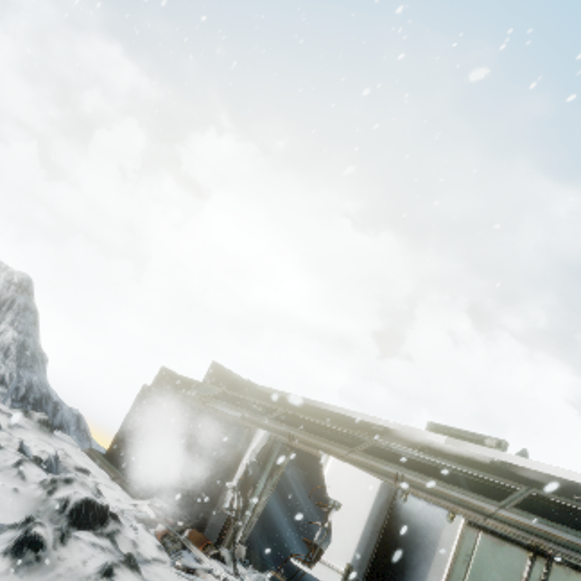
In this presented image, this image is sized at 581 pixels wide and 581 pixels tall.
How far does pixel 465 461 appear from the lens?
1260cm

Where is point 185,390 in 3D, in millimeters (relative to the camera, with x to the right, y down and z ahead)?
(-3691, 3371, 19729)

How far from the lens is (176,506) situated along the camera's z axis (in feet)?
48.2

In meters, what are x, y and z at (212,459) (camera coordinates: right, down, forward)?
(-2.09, 4.32, 15.02)

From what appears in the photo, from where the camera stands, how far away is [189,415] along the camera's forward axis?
17.2 metres

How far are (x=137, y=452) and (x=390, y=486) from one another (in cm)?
1056

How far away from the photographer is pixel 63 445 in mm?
18676

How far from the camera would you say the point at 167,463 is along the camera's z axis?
1662 centimetres

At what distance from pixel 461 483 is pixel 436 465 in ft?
12.8

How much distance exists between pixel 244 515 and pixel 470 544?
5766mm

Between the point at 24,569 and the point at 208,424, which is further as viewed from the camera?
the point at 208,424

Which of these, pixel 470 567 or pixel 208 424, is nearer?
pixel 470 567

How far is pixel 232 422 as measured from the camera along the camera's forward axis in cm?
1526

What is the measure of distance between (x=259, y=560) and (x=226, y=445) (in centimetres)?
593

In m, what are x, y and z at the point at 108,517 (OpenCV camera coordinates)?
(-3.52, 4.29, 11.05)

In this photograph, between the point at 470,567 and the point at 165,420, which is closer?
the point at 470,567

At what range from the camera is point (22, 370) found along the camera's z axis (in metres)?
21.3

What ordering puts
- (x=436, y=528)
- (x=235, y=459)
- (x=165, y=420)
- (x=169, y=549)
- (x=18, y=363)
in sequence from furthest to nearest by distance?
1. (x=18, y=363)
2. (x=165, y=420)
3. (x=235, y=459)
4. (x=169, y=549)
5. (x=436, y=528)

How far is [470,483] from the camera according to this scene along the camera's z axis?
15.6 meters

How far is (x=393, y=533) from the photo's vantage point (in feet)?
33.2

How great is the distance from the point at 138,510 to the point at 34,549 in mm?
5694

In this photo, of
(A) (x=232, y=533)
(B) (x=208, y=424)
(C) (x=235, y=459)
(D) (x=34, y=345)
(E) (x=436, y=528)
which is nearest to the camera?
(E) (x=436, y=528)

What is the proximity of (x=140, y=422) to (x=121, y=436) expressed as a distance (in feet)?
3.96
